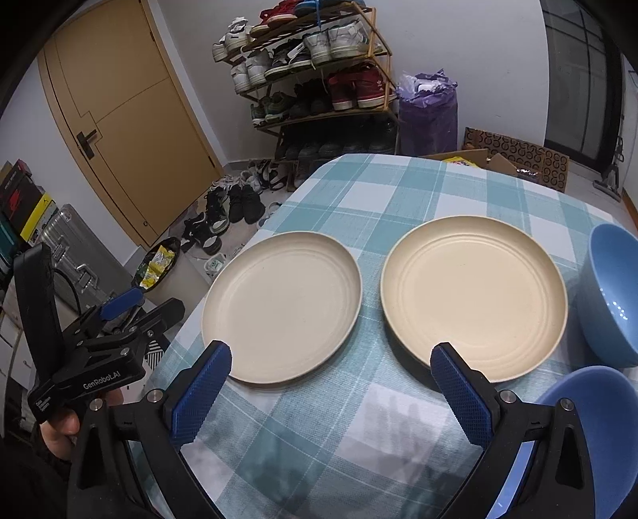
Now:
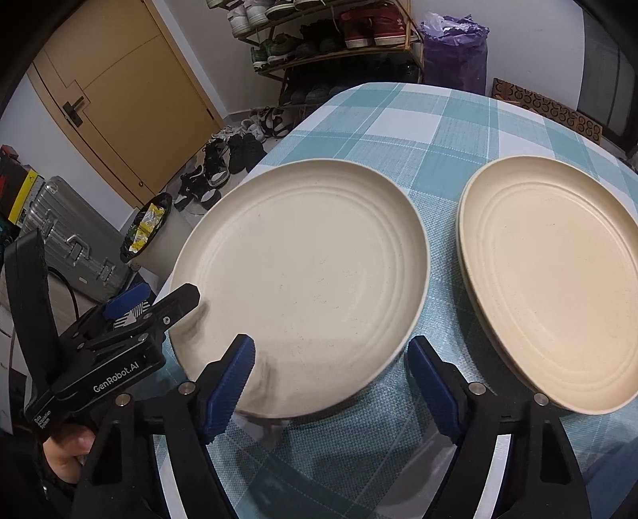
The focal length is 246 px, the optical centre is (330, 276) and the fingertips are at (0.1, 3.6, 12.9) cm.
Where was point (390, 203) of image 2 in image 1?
[346, 261]
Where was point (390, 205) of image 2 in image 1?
[346, 263]
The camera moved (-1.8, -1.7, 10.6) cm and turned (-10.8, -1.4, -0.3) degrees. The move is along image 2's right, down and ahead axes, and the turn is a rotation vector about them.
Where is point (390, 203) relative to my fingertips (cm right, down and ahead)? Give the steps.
Match in image 1: (346, 261)
Lens distortion: too large to triangulate
Estimated depth ≈ 16.0 cm
Right of the camera ≈ 4.2 cm
Down from the camera ≈ -5.0 cm
From the fingertips = (right, down, depth) − fingertips = (4.2, -5.0, 16.0) − (0.1, 3.6, 12.9) = (4.1, -8.6, 3.1) cm
Between the fingers? no
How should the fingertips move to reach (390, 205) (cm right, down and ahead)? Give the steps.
Match in image 1: (346, 263)
Lens distortion: too large to triangulate
Estimated depth ≈ 16.0 cm
Right of the camera ≈ 4.1 cm
Down from the camera ≈ -4.8 cm
From the fingertips = (right, down, depth) − fingertips = (4.1, -4.8, 16.0) − (0.1, 3.6, 12.9) = (4.0, -8.4, 3.1) cm
Between the fingers? no
